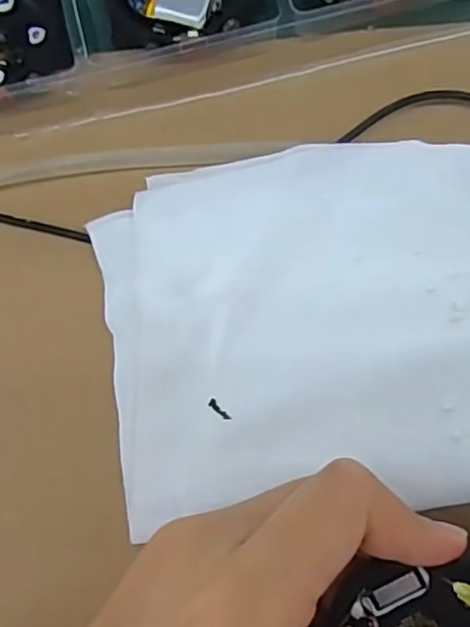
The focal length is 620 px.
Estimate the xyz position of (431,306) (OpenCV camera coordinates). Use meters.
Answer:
(0.063, -0.002, 0.198)

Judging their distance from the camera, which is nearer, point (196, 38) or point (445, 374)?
point (445, 374)

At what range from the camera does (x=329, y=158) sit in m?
0.21

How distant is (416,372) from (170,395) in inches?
3.08

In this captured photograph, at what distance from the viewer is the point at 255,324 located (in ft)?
0.66

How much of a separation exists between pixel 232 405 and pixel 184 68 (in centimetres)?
12.1

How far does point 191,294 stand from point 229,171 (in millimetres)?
44

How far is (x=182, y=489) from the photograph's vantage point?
7.58 inches

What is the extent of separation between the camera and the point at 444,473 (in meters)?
0.18

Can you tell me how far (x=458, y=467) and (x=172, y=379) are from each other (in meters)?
0.09

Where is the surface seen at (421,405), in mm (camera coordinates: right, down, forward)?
(59, 29, 192)

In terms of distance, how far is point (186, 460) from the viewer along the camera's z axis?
7.62 inches

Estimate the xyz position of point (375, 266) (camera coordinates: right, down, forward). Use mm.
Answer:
(46, -15, 202)

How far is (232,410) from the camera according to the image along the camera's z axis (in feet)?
0.64

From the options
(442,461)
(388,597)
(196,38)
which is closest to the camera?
(388,597)

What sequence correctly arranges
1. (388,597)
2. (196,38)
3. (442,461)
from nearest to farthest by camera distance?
(388,597) < (442,461) < (196,38)

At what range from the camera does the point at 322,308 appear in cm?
20.1

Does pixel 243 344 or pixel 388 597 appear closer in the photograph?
pixel 388 597

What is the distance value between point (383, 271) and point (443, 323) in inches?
1.00

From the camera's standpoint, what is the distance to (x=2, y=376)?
31.0 cm

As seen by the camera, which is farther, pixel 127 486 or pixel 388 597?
pixel 127 486

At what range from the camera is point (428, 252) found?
0.660 ft

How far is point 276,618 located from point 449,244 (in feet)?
0.42
